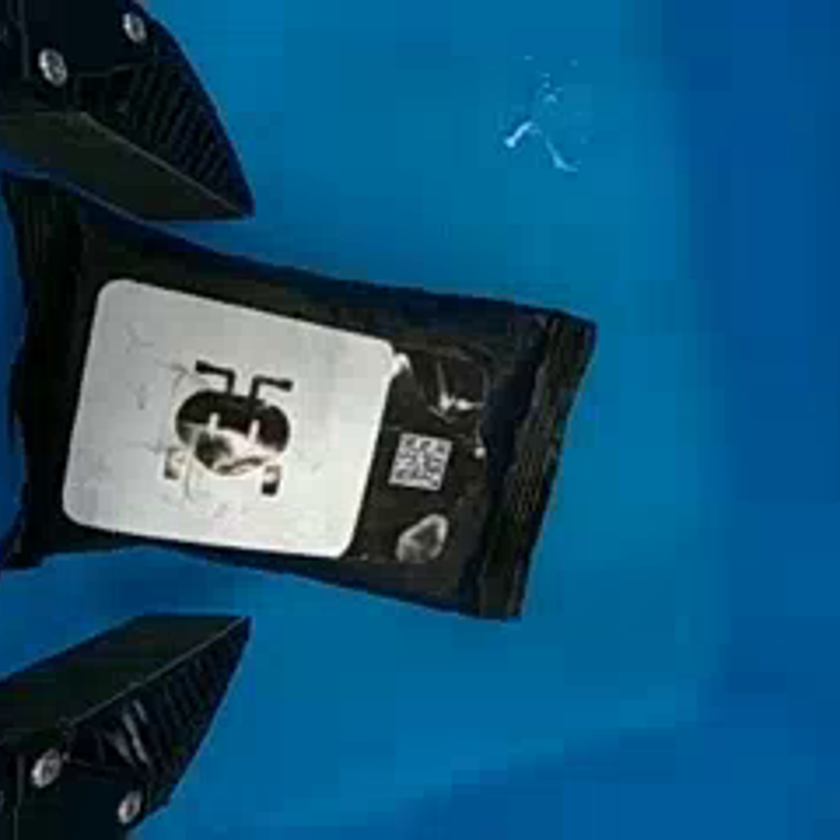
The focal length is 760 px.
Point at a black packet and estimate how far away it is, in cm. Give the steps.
Pixel: (288, 421)
Endpoints: (14, 378), (565, 421)
Apparent size = √((565 − 14)² + (421 − 378)²) = 553 px
Real size ≈ 13.1 cm
Depth = focal length × real size / apparent size = 760 × 13.1 / 553 = 18.0 cm
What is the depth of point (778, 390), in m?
0.202
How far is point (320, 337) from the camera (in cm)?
17.7
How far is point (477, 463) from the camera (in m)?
0.198
